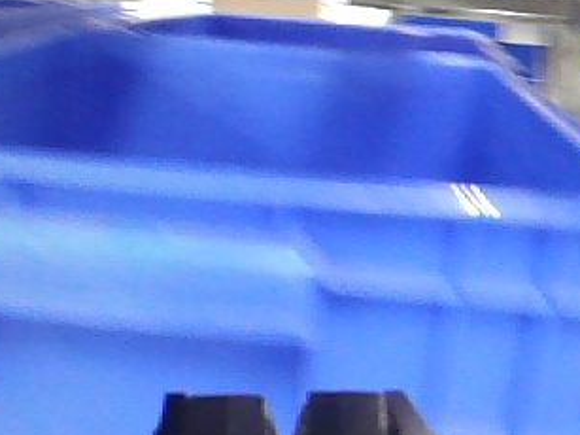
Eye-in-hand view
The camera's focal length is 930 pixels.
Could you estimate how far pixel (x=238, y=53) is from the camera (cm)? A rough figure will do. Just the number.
69
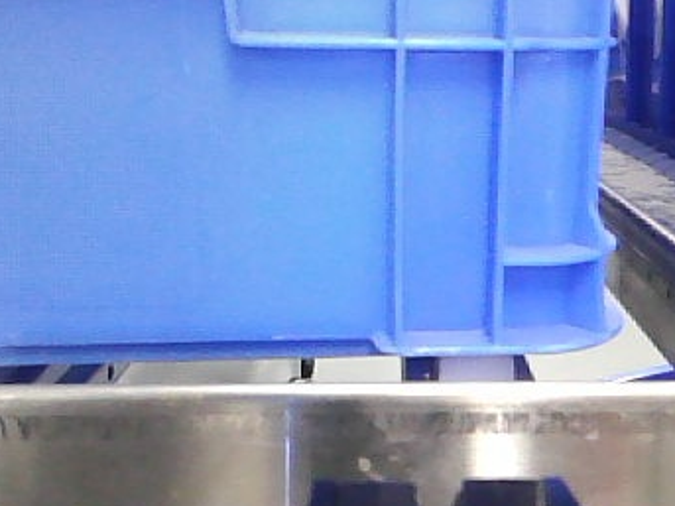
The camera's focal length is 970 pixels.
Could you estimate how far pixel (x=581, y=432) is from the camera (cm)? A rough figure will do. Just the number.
21
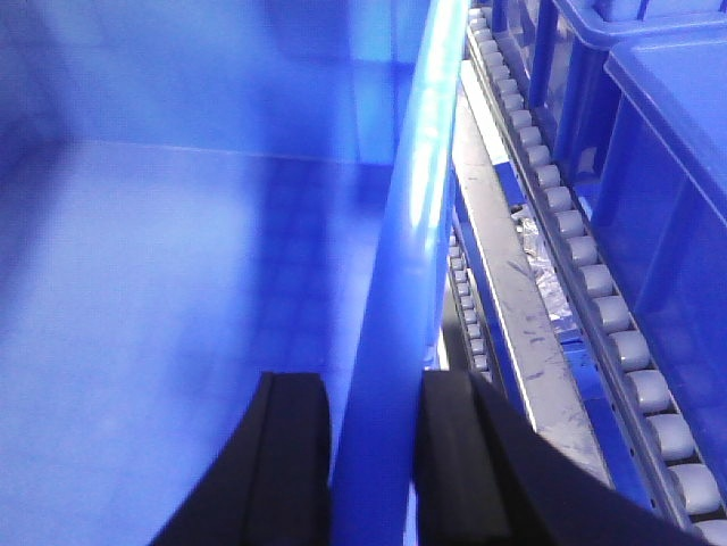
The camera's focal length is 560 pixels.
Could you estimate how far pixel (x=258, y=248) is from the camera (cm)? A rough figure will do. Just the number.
35
